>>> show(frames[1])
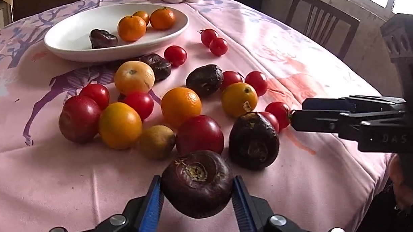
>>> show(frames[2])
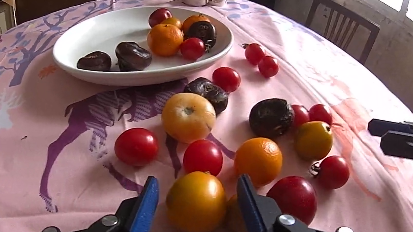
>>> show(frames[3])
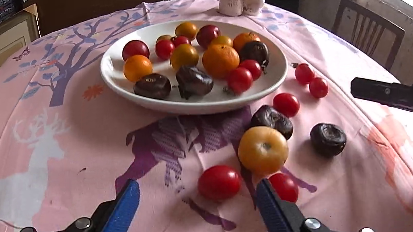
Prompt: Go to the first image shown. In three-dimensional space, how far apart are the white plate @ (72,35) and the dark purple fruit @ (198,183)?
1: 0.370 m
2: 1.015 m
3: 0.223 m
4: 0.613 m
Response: 1

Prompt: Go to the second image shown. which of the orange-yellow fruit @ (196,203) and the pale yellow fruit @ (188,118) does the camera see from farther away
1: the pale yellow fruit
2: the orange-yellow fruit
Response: 1

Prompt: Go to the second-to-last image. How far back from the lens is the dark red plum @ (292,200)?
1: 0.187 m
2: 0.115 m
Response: 2

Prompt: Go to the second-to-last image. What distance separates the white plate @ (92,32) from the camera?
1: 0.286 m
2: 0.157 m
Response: 1

